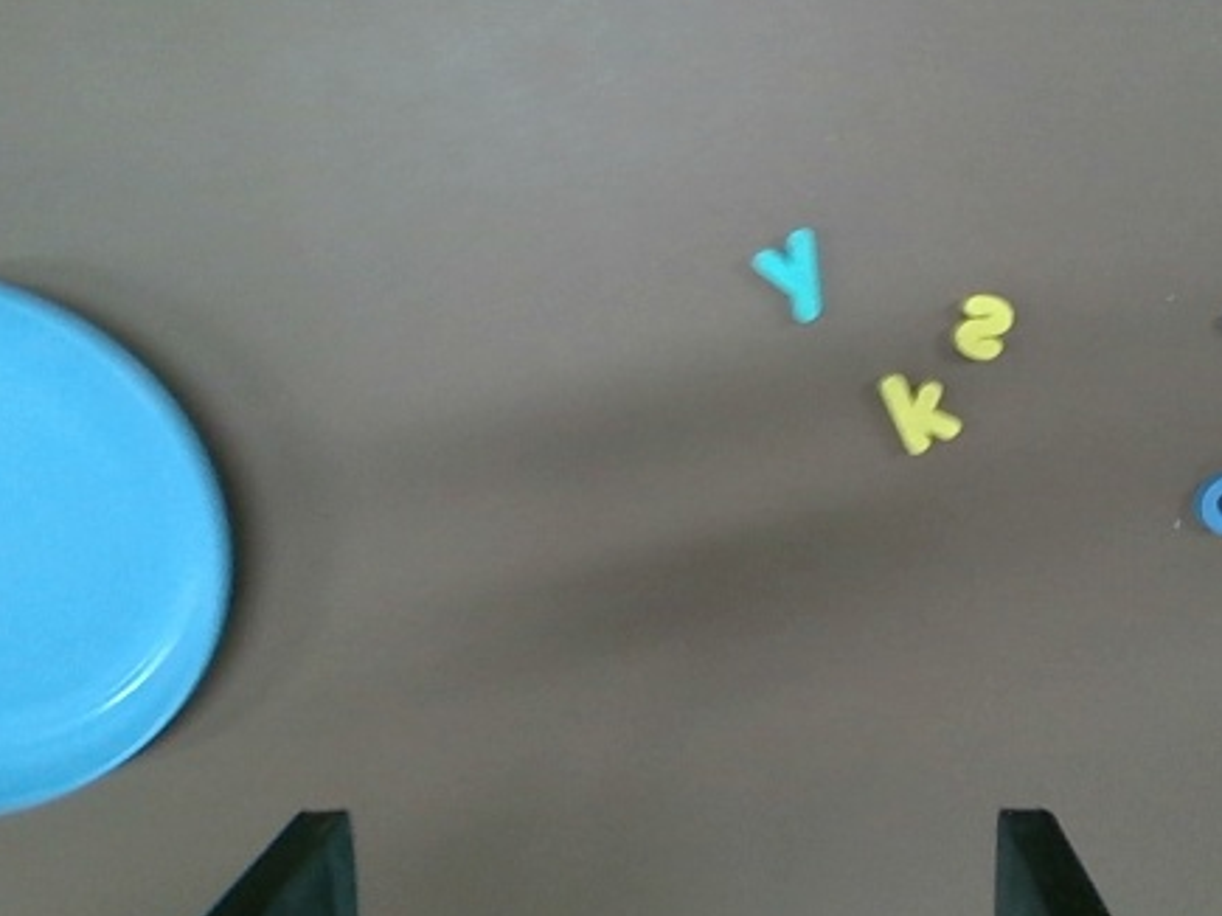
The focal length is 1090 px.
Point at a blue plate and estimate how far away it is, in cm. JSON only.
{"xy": [37, 557], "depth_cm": 39.8}
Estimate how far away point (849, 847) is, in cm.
46.8
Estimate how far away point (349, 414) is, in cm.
41.0
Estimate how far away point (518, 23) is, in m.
0.39
